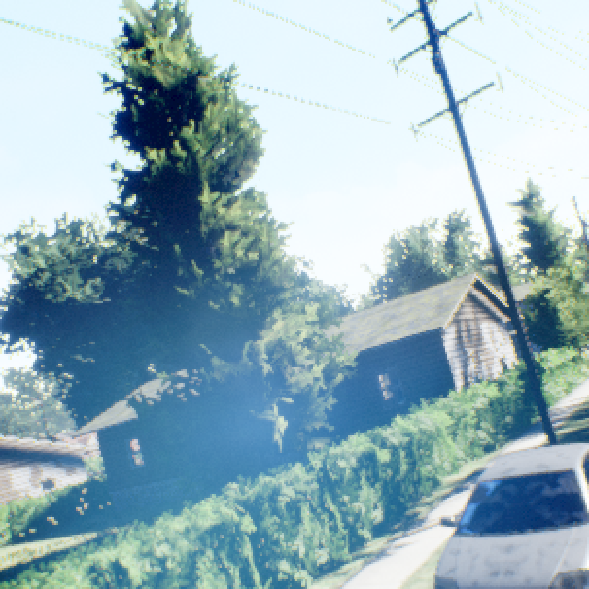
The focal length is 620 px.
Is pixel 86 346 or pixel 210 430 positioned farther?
pixel 86 346

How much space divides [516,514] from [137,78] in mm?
22136

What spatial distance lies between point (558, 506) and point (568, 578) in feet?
4.09

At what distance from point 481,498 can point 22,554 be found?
915 inches

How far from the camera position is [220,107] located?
25.3 metres

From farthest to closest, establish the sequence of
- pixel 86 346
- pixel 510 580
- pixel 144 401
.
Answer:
pixel 86 346 → pixel 144 401 → pixel 510 580

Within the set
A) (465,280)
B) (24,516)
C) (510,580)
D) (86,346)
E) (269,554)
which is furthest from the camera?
(86,346)

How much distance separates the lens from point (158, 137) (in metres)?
24.5

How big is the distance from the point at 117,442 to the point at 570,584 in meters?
29.9

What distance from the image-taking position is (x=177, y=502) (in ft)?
96.9

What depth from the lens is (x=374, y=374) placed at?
81.7 ft

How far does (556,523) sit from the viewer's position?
22.6 feet

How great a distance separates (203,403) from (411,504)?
1102 centimetres

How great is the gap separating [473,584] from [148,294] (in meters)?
17.9

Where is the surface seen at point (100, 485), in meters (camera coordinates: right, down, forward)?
(-11.62, 11.49, 36.45)

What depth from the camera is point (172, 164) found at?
24594 millimetres

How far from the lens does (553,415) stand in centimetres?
2454

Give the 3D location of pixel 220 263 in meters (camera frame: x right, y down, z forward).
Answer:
(-2.69, -1.04, 22.79)

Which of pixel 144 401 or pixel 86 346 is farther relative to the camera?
pixel 86 346

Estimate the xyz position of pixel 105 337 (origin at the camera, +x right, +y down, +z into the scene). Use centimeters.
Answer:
(-1462, 349, 4822)

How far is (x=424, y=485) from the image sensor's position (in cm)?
1499

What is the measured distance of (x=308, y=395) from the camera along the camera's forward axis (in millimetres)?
21366

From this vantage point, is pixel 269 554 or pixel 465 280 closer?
pixel 269 554
